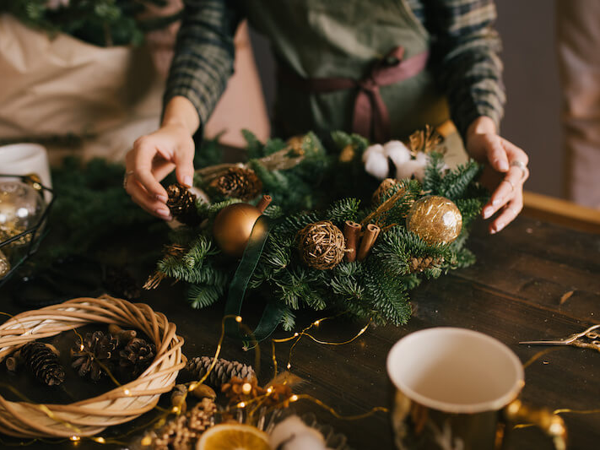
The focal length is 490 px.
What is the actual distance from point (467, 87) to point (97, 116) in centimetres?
85

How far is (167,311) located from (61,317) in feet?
0.43

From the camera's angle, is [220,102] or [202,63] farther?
[220,102]

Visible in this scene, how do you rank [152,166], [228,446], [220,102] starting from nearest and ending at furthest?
[228,446]
[152,166]
[220,102]

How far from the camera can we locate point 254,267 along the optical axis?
1.96ft

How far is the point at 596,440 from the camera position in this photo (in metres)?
0.46

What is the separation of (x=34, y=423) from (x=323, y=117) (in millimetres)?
880

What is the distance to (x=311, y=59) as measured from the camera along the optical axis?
1106 millimetres

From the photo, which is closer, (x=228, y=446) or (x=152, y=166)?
(x=228, y=446)

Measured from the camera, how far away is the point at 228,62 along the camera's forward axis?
1.13 meters

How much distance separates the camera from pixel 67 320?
63cm

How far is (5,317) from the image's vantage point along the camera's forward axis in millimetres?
694

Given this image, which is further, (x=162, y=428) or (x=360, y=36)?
(x=360, y=36)

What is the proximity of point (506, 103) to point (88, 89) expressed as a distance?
1.45m

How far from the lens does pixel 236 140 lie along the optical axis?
5.29 ft

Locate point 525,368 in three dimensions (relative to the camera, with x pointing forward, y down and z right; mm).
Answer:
(543, 160, 251)

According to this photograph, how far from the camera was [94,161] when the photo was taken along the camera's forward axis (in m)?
1.13

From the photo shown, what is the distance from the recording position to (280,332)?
24.9 inches

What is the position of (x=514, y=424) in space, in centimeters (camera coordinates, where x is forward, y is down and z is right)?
(47, 19, 21)

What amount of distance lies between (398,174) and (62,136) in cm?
85

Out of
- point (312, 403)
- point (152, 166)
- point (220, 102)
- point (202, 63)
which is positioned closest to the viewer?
point (312, 403)

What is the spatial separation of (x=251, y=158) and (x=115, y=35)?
0.60 meters

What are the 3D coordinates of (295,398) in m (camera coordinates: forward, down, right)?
(0.52, 0.18, 0.00)
